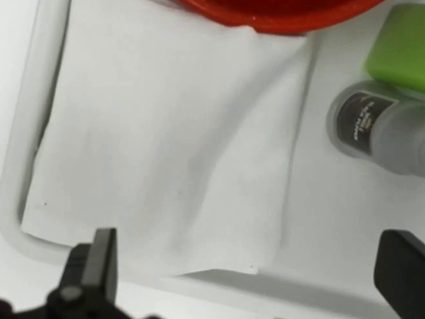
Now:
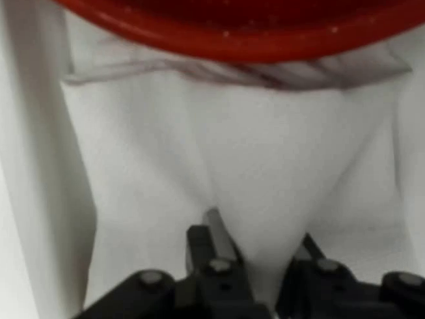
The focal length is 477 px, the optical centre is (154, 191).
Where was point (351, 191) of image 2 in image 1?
[237, 144]
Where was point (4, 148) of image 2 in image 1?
[37, 35]
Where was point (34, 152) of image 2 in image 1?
[55, 46]
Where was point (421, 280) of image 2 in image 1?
on the gripper
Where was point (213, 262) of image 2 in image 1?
on the gripper
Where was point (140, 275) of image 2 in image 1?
on the gripper
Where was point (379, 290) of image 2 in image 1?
on the gripper
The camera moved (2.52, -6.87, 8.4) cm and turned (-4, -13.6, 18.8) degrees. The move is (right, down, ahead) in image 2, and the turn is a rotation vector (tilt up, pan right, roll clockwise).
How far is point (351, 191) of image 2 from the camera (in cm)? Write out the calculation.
Match in image 1: (237, 144)
Lens distortion: small
Corrected for the turn = (237, 144) rotated by (4, 13.6, -18.8) degrees = (333, 60)
Shift in y = 60 - 191 = -131 px
Pixels from centre = 60 - 191 = -131 px
Depth = (focal length * move down - pixels from centre * move ahead) / shift = (477 * (-6.87) - (-131) * 8.4) / (-131) = (-3276.99 - (-1100.4)) / (-131) = -2176.59 / (-131) = 16.6 cm
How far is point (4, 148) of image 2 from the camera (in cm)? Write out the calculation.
Match in image 1: (37, 35)
Lens distortion: small
Corrected for the turn = (37, 35) rotated by (4, 13.6, -18.8) degrees = (101, 32)
Shift in y = 32 - 148 = -116 px
Pixels from centre = 32 - 191 = -159 px
Depth = (focal length * move down - pixels from centre * move ahead) / shift = (477 * (-6.87) - (-159) * 8.4) / (-116) = (-3276.99 - (-1335.6)) / (-116) = -1941.39 / (-116) = 16.7 cm
